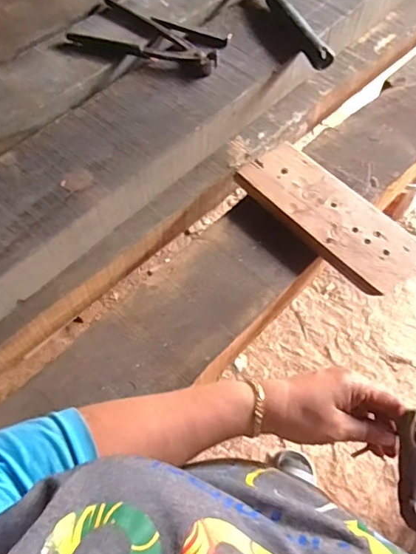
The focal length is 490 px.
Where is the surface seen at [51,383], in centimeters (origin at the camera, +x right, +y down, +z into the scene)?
(-17.6, 11.9, 54.0)

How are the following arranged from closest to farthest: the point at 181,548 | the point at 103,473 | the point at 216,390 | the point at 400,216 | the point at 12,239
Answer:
the point at 181,548 < the point at 103,473 < the point at 216,390 < the point at 12,239 < the point at 400,216

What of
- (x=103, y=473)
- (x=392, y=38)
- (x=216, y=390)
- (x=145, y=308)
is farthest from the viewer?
(x=392, y=38)

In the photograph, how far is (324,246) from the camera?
61.3 centimetres

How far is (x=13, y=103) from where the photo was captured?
627 mm

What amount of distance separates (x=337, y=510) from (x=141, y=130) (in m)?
0.478

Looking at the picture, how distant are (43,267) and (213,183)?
0.873 feet

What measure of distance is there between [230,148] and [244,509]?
0.541 meters

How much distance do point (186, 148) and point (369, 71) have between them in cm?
41.2

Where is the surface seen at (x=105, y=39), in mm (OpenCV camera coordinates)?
(-149, -345, 690)

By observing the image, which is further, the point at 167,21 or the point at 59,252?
the point at 167,21

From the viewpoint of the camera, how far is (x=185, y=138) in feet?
2.059

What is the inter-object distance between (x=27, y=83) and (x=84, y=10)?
16.1 centimetres

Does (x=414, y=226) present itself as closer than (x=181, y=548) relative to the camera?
No

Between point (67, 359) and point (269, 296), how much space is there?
0.826 ft

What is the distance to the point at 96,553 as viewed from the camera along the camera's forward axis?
0.725 ft

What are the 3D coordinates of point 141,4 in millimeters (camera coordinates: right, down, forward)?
(-102, -417, 727)

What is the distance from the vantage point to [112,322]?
577 mm

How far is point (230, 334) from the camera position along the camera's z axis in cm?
57.0

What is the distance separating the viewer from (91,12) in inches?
28.14

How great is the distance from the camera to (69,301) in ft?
2.015

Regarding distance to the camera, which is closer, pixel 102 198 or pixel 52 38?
pixel 102 198

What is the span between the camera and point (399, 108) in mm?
766
